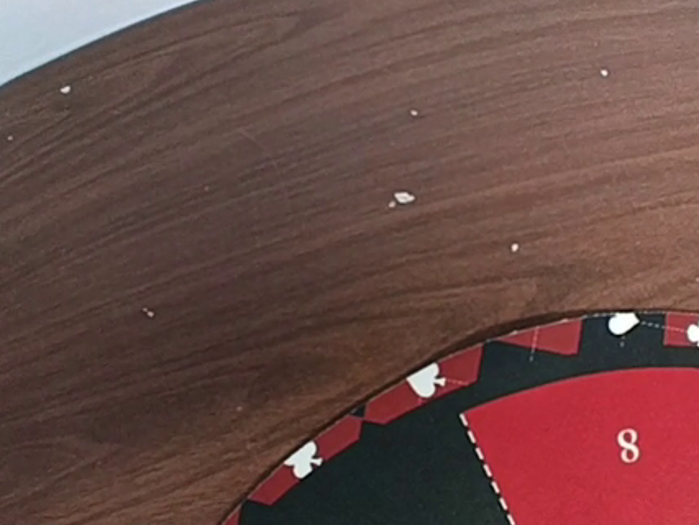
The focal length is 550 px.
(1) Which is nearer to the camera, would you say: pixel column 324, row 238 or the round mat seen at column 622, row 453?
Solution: the round mat seen at column 622, row 453
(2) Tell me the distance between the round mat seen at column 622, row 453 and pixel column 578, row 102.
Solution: 7 inches
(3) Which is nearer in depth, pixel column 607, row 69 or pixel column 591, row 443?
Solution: pixel column 591, row 443
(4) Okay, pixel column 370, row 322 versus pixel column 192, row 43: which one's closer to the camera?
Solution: pixel column 370, row 322
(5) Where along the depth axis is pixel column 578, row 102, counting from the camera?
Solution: 10 inches
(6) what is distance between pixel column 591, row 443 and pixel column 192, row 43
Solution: 11 inches
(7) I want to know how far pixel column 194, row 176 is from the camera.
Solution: 10 inches
